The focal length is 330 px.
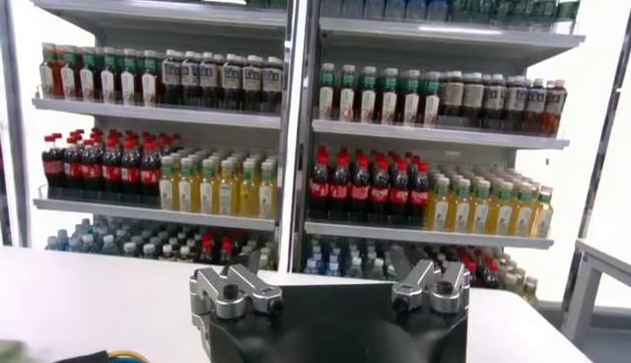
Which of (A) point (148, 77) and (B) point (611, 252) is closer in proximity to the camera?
(B) point (611, 252)

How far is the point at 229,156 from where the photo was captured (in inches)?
51.06

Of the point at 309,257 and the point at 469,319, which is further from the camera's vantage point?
the point at 309,257

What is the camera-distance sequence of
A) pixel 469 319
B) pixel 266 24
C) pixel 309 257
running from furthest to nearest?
pixel 309 257 → pixel 266 24 → pixel 469 319

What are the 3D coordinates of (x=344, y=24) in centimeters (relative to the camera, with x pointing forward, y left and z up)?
(107.4, -8.3, 53.0)

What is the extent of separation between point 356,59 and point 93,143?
42.13 inches

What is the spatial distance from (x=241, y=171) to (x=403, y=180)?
59.7cm

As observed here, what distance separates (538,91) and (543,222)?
1.505 feet

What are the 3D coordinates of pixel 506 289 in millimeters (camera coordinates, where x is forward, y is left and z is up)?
(1186, -683, -380)

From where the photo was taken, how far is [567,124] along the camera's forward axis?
60.94 inches

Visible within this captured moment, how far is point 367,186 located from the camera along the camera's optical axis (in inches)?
45.73

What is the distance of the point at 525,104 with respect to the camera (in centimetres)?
112.0

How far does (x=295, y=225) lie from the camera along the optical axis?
110.6 centimetres

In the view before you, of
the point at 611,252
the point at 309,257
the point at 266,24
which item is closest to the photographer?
the point at 611,252

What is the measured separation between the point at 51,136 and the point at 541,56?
6.109 feet

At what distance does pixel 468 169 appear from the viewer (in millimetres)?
1370

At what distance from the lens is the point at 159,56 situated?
1.151 m

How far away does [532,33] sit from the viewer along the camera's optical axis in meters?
1.092

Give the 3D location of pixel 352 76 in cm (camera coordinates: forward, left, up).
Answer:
(113.5, -11.5, 37.7)

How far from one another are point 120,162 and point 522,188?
56.73 inches

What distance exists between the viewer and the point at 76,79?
1.154 metres

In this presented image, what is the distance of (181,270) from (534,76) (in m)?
1.636

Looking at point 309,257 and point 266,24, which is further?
point 309,257
